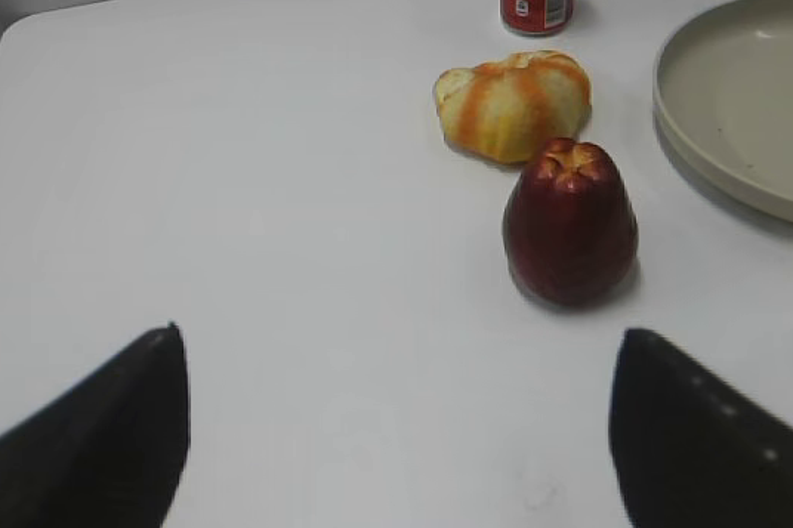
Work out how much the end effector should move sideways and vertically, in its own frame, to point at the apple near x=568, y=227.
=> 0.09 m to the right and 0.07 m down.
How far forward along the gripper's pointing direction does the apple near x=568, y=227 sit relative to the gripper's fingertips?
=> 0.22 m.
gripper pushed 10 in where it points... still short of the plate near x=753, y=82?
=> Yes.
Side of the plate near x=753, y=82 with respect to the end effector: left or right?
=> Right.
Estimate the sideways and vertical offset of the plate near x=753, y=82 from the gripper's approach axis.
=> 0.24 m to the right and 0.04 m down.
